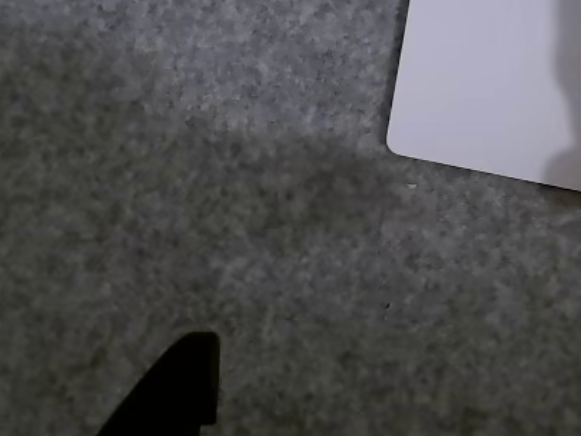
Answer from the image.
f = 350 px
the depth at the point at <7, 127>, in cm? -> Estimated at 19.8 centimeters.
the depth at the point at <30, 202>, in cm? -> Estimated at 19.9 centimeters.
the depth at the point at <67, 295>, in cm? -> Estimated at 20.1 centimeters.
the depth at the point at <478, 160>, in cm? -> Estimated at 20.8 centimeters.
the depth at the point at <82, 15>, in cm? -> Estimated at 19.8 centimeters.
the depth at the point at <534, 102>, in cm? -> Estimated at 20.9 centimeters.
